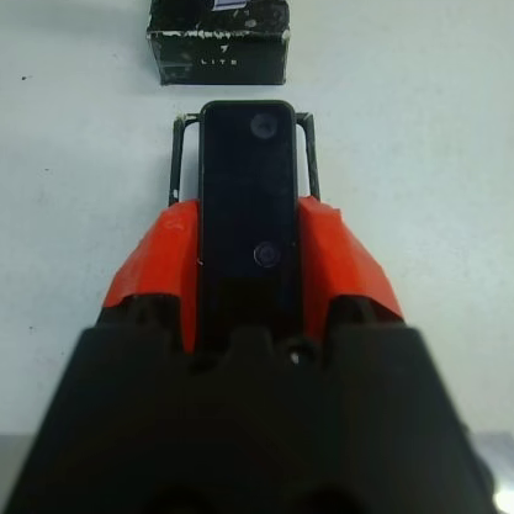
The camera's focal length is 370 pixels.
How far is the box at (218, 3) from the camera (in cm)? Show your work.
True span ≈ 5.1 cm
Edge pixels: (152, 3), (286, 3)
Span in pixels = 286 - 152 = 134 px
Depth = focal length × true span / span in pixels = 370 × 5.1 / 134 = 14.1 cm
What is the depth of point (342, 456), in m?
0.044
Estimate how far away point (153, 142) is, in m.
0.148
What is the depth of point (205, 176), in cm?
11.0
